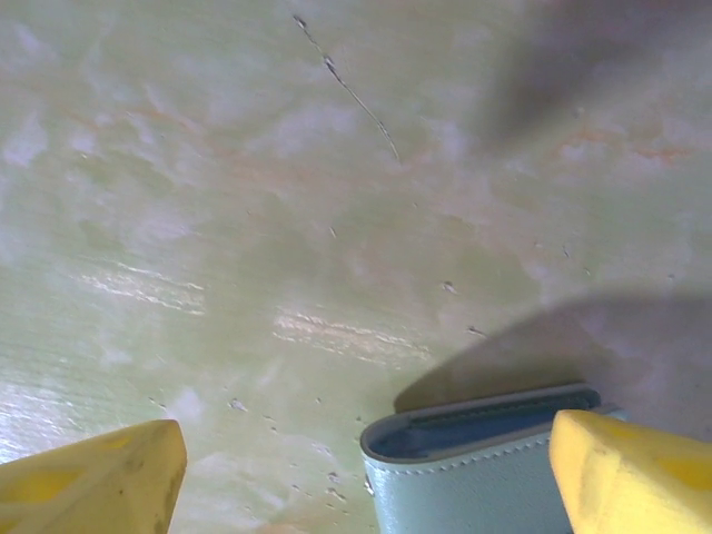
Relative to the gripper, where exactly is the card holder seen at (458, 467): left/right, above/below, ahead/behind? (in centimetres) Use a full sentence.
The TCP reaches the card holder seen at (458, 467) after a tool-frame translation of 2.5 cm right, 2.5 cm down and 1.4 cm forward.
